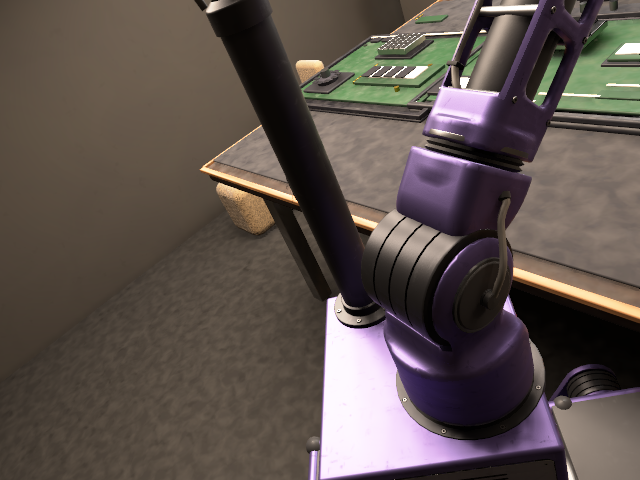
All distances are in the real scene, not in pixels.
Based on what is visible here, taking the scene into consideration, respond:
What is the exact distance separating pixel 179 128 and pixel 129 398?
1.391 m

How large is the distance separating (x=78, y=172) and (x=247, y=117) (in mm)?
973

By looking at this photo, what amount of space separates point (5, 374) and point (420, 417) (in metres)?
2.554

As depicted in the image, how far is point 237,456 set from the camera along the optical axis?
5.337ft

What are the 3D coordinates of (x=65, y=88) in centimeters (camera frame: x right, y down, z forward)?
(-115.7, -68.9, 228.2)

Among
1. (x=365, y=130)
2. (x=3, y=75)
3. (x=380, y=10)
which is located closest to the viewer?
(x=365, y=130)

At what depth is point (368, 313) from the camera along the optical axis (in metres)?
0.656

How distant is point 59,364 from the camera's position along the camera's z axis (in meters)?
2.372

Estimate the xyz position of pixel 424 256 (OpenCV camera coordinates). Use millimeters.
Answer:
(85, 13, 406)

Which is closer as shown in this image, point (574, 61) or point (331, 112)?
point (574, 61)

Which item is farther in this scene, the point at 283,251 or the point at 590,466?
the point at 283,251

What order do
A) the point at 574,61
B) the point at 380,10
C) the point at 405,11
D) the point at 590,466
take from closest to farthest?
the point at 574,61, the point at 590,466, the point at 405,11, the point at 380,10

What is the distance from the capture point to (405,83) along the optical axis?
1507 mm

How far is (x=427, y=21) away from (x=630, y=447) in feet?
5.572

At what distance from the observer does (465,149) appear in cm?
39.7

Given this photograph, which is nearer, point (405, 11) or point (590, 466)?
point (590, 466)

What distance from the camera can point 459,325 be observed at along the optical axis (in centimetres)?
41.3

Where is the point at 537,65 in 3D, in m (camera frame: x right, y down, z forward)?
(0.173, -0.139, 0.400)

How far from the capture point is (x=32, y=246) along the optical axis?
2.364 m

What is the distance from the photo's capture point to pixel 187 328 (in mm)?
2236

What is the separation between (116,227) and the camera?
2.592 meters

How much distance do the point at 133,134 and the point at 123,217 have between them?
429 millimetres

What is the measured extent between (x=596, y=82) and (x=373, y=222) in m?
0.610
